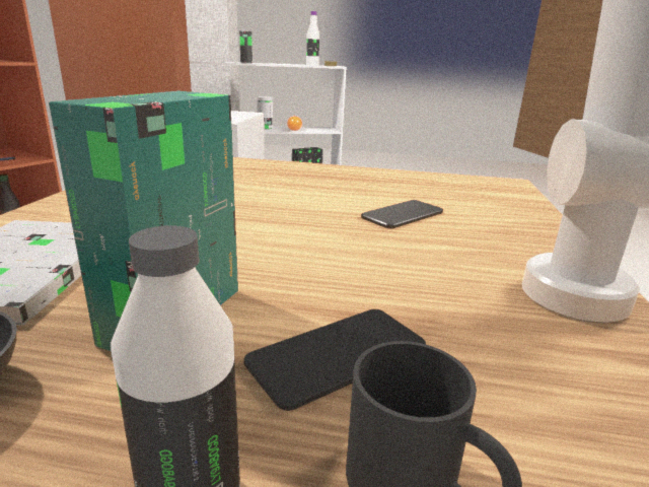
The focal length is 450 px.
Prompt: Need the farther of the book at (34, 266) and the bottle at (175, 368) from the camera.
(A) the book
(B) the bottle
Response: A

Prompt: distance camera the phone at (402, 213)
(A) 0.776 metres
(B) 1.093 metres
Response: A

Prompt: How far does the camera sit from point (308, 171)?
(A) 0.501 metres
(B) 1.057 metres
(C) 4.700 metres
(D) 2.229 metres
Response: B

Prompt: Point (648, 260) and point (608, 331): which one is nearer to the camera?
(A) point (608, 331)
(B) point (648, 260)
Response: A

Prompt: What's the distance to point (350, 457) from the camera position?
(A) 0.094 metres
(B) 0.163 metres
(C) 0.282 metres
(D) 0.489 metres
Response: C

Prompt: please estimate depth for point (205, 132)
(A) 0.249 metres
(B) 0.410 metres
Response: B

